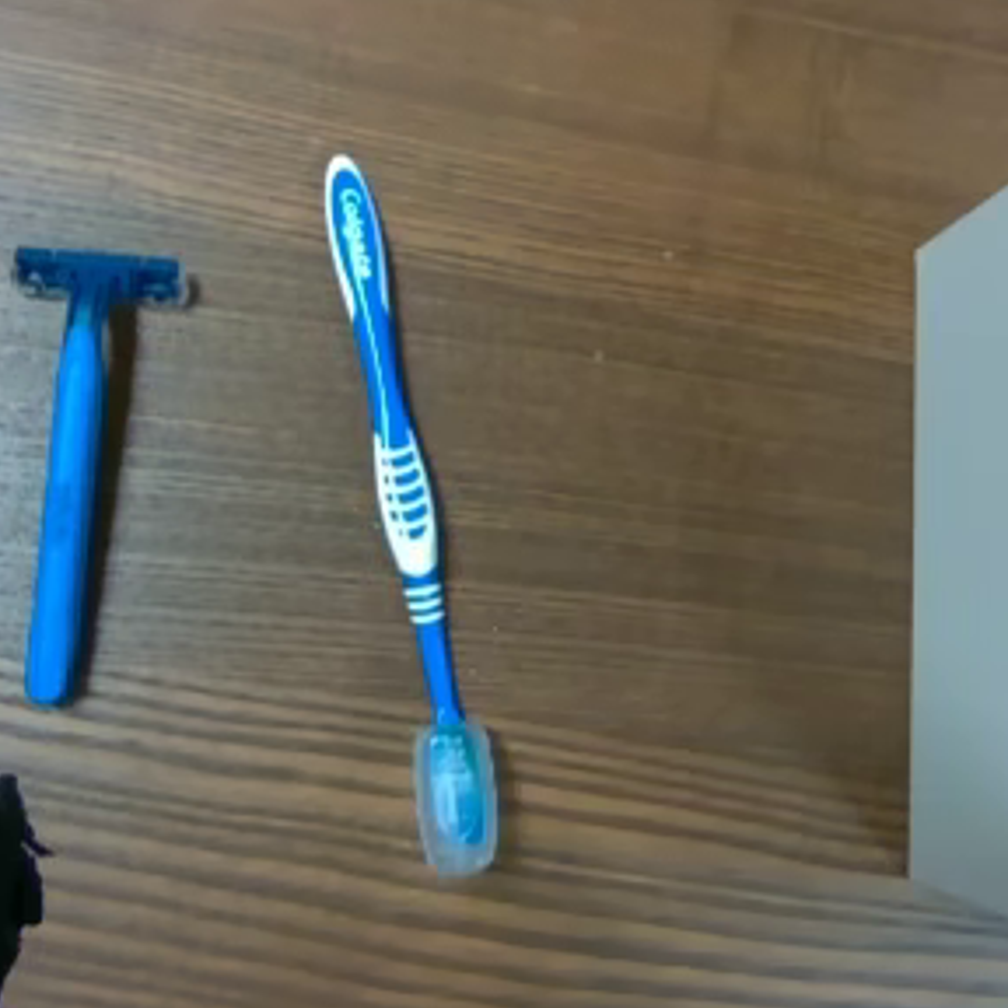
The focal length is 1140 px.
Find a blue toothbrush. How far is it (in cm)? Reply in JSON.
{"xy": [456, 803], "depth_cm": 27.0}
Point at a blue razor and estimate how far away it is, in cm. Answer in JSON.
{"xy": [99, 278], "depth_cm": 28.4}
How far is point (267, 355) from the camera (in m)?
0.302
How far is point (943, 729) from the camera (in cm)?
29.8
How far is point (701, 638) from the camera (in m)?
0.311
